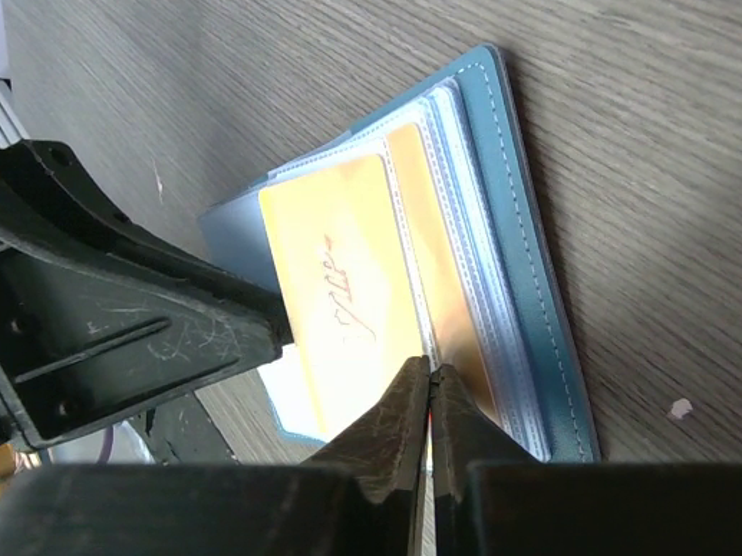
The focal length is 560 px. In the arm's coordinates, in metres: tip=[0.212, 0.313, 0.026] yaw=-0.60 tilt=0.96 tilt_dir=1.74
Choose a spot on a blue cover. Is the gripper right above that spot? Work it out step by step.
Blue cover: pixel (231, 226)
Spot straight below the gripper: (430, 372)
Error right in the picture: about -0.104 m
Error up in the picture: about 0.031 m
Picture right, in the arm's axes = (cos(yaw), sin(yaw)) = (cos(-0.60), sin(-0.60)) = (0.825, -0.565)
Picture up, in the arm's axes = (-sin(yaw), cos(yaw)) = (0.565, 0.825)
Move = error right * picture right + error up * picture up = -0.104 * (0.825, -0.565) + 0.031 * (0.565, 0.825) = (-0.068, 0.084) m
New position = tip + move = (0.212, 0.313) + (-0.068, 0.084) = (0.144, 0.397) m
Length of the move = sqrt((-0.068)^2 + 0.084^2) = 0.108 m
Lined up (within 0.02 m)? 0.108 >= 0.02, so no
